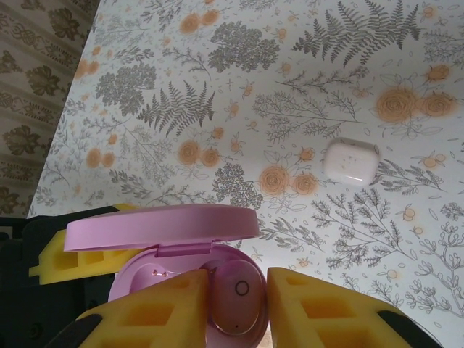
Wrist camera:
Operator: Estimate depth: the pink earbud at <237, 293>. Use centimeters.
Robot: 9 centimeters
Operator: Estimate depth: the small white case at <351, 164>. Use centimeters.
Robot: 32 centimeters
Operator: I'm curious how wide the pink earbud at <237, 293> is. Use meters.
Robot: 0.02 meters
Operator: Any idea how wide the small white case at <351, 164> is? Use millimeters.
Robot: 57 millimeters
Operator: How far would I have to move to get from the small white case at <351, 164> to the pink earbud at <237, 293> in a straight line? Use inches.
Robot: 11 inches
